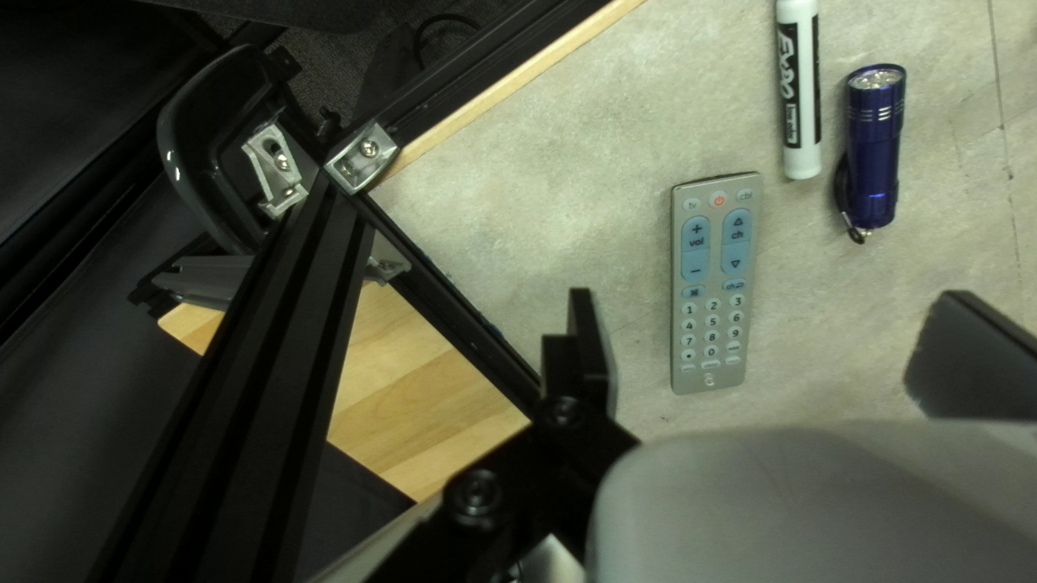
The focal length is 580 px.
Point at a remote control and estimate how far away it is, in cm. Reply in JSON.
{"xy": [714, 201], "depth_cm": 30.8}
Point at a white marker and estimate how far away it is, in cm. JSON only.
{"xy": [805, 170], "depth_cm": 30.4}
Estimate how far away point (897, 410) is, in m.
0.464
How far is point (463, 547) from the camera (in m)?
0.091
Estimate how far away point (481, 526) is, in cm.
9.2
